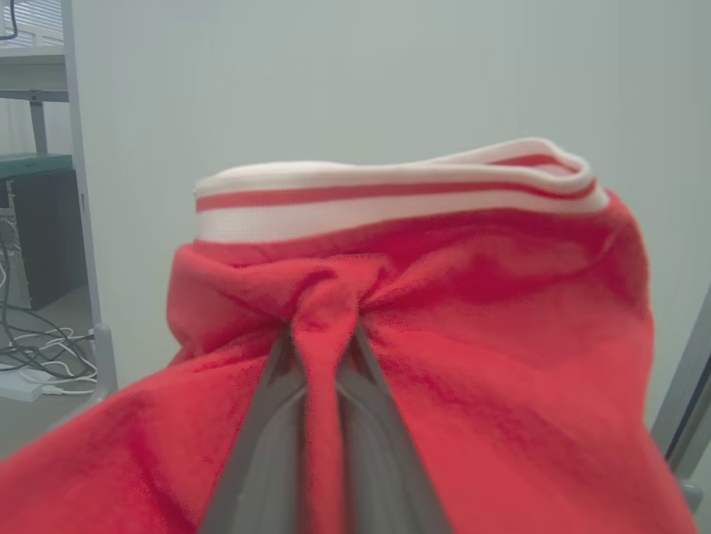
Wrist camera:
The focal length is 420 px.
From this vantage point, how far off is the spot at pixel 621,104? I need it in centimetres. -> 45.6 centimetres
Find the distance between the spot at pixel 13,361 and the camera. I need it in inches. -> 38.5 inches
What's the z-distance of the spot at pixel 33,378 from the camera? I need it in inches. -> 36.6 inches
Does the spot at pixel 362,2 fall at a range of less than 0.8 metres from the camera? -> yep
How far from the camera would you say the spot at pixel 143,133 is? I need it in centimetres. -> 62.9 centimetres
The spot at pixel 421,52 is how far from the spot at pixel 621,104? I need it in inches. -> 8.9 inches
